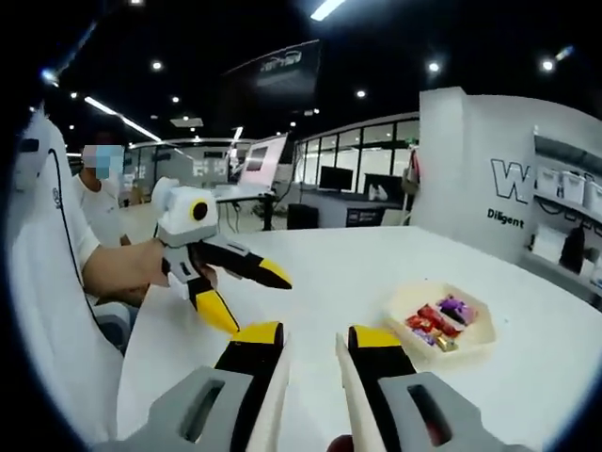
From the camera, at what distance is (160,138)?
3.68m

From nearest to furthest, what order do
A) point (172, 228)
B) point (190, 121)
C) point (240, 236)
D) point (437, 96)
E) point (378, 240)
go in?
point (172, 228)
point (240, 236)
point (378, 240)
point (437, 96)
point (190, 121)

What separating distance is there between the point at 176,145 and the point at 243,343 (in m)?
5.83

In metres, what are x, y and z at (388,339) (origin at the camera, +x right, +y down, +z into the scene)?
(0.037, 0.051, 0.083)

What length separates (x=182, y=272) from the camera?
0.17 metres

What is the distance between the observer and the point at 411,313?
0.29 m

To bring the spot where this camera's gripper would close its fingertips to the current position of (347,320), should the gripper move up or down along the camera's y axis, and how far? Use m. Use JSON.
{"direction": "down", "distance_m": 0.074}

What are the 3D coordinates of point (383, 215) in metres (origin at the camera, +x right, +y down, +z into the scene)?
(0.915, -0.267, 2.469)

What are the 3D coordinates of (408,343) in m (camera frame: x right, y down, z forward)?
(0.135, 0.151, 0.227)

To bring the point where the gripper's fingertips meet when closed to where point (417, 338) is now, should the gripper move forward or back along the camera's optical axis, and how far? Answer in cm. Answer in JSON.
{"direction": "forward", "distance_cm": 7.5}

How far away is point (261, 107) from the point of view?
2.220ft

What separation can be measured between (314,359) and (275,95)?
83.5 centimetres

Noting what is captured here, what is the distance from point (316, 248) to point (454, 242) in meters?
0.77

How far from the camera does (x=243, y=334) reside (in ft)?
0.27

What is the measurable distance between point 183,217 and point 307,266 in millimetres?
310

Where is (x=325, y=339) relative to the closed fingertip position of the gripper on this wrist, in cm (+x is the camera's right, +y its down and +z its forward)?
(0.6, 8.3, 11.2)

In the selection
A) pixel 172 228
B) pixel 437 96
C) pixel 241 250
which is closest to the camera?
pixel 172 228

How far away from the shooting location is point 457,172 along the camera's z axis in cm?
203.7

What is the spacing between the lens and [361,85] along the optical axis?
2743 millimetres

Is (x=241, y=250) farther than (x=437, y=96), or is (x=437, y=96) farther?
(x=437, y=96)

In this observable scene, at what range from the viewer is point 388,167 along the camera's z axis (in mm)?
3848

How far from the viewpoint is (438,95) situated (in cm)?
193.1

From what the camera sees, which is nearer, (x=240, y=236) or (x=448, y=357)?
(x=448, y=357)

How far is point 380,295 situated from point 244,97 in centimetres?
93.4

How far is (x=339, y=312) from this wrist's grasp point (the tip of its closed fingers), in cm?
18.9

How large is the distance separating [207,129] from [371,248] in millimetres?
5463

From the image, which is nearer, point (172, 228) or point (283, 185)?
point (172, 228)
